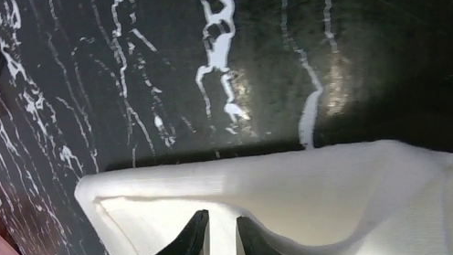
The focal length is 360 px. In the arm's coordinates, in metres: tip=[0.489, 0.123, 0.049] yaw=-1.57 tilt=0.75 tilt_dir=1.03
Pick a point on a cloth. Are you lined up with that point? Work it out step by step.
Cloth: at (375, 212)
Spot straight below the gripper: (260, 190)
Offset right in the picture ≈ 0.053 m
Offset up in the picture ≈ 0.010 m (measured parallel to the ground, though from here the point appears below the landing spot)
Picture right, in the arm's axes = (cos(yaw), sin(yaw)) = (cos(-1.57), sin(-1.57)) = (0.001, -1.000)
Picture up, in the arm's axes = (-sin(yaw), cos(yaw)) = (1.000, 0.001)
Move = offset right × picture right + offset up × picture up = 0.053 × (0.001, -1.000) + 0.010 × (1.000, 0.001) = (0.010, -0.053) m
Goal = tip + move = (0.489, 0.123) + (0.010, -0.053) = (0.499, 0.070) m
Length of the move = √(0.010² + (-0.053)²) = 0.054 m
Lined up (within 0.02 m)? 0.054 ≥ 0.02, so no
